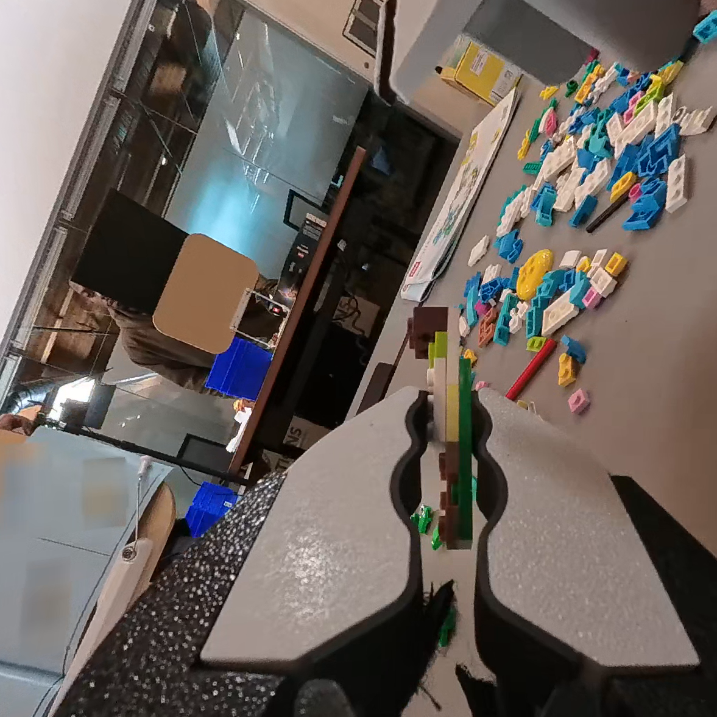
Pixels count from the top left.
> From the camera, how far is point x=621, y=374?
17.5 cm
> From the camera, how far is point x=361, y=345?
183.6 cm
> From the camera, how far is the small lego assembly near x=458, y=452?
11.6 cm
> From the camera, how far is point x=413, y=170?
417.3 cm
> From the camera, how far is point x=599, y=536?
7.2 cm
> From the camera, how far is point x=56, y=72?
376.0 cm
